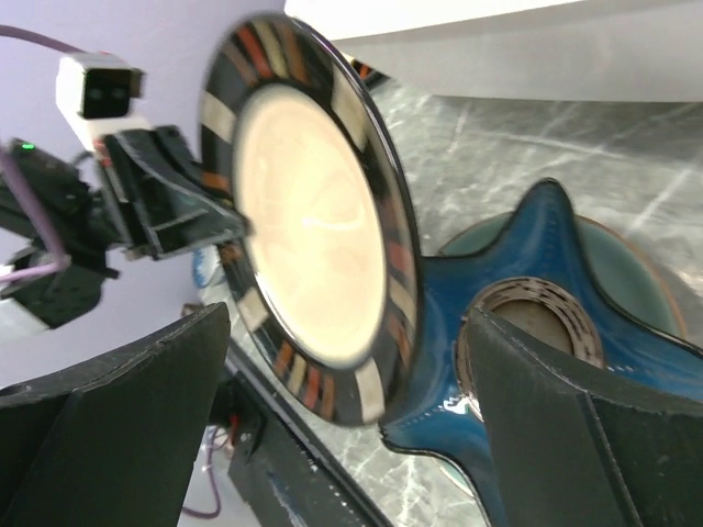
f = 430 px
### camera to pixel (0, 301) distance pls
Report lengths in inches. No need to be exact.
Approximately 15 inches.

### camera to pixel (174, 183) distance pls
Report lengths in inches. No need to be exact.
Approximately 12 inches.

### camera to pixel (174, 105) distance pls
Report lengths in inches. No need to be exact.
Approximately 30 inches.

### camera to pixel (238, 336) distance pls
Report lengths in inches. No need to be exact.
Approximately 27 inches.

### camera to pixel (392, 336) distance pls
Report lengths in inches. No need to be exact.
Approximately 8 inches.

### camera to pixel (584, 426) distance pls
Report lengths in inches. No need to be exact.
Approximately 3 inches.

